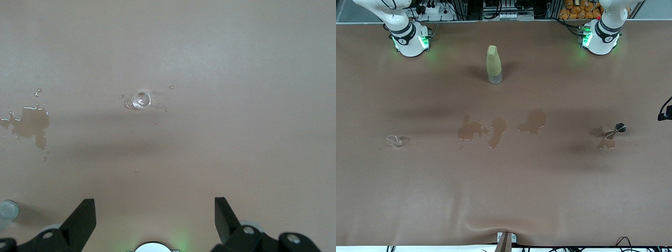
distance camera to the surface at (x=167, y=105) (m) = 0.619
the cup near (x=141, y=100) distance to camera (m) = 0.614
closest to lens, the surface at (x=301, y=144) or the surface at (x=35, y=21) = surface at (x=35, y=21)
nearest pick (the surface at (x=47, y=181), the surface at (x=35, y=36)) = surface at (x=35, y=36)
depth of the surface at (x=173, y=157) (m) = 0.656
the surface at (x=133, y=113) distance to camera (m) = 0.621
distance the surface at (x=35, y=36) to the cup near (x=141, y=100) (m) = 0.343
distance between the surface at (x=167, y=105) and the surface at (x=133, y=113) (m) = 0.106
